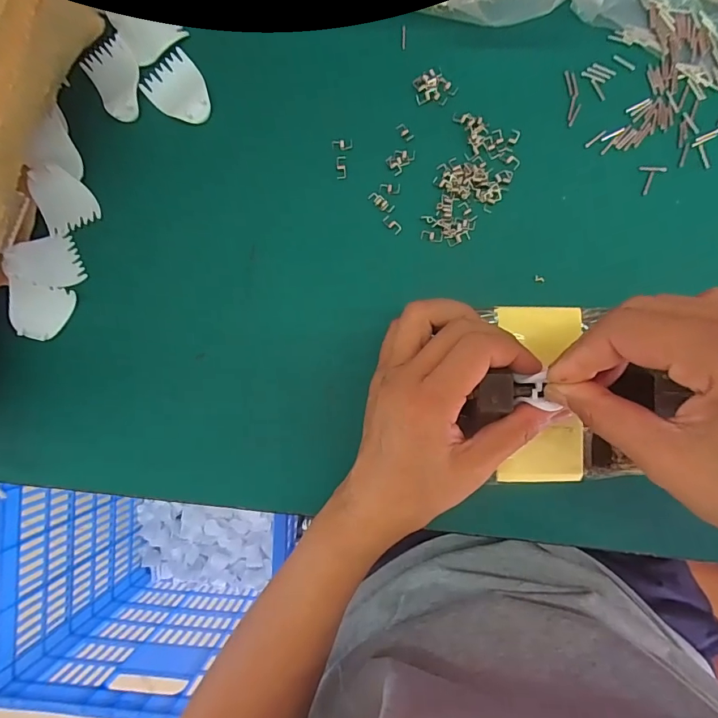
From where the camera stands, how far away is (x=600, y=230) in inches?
11.06

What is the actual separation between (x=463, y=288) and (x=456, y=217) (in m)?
0.047

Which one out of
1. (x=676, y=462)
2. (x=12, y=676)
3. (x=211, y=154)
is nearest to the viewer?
(x=676, y=462)

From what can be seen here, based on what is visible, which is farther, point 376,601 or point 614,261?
point 376,601

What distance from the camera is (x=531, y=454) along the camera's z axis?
0.898 feet

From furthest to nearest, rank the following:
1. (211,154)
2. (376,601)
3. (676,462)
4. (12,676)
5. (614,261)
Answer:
(12,676)
(376,601)
(211,154)
(614,261)
(676,462)

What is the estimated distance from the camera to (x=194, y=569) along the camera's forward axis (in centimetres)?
98.4

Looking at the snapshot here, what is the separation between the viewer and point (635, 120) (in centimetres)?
27.9

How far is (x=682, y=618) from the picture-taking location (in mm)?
366

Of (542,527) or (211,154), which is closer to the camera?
(542,527)

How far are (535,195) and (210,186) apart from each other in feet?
0.733

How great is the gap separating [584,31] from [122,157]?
1.064 feet

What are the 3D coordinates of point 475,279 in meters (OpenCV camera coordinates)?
(0.078, -0.053, 0.290)

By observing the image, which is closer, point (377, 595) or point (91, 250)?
point (91, 250)

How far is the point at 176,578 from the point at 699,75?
118.0cm

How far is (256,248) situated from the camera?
0.310m

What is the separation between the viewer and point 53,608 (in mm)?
769

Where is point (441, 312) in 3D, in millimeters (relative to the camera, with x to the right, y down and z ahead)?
(47, -26, 249)

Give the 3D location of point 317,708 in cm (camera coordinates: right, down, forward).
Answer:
(-3.2, 26.5, 33.1)

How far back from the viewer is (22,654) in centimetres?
70.2

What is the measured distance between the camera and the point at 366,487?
244 mm

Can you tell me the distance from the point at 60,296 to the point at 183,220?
0.327ft

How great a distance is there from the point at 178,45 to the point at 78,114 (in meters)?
0.087
